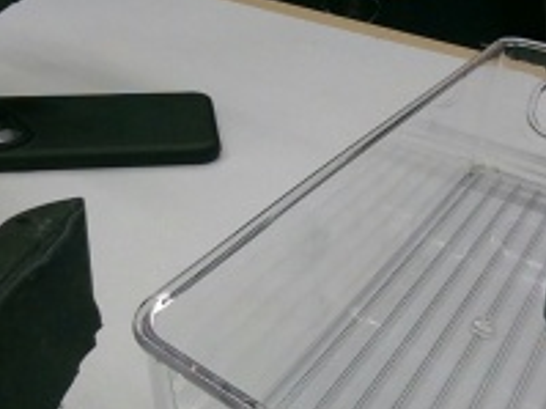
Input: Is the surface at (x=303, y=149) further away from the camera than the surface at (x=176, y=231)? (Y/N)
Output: Y
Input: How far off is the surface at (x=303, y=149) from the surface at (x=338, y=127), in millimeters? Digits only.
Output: 37
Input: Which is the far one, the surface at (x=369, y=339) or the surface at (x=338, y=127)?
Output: surface at (x=338, y=127)
